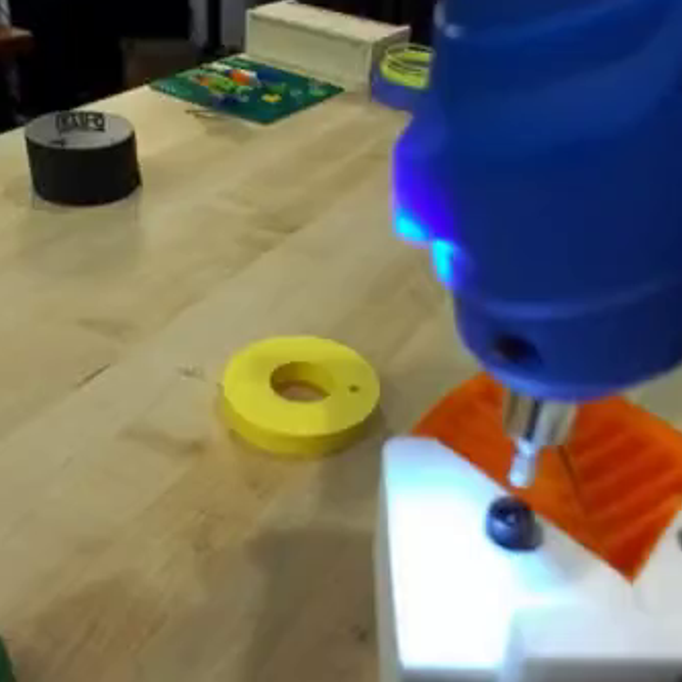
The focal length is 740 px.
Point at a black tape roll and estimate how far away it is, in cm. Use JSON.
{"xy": [80, 143], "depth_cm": 58.7}
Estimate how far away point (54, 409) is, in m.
0.407
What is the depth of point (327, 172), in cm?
69.9
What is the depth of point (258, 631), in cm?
31.2
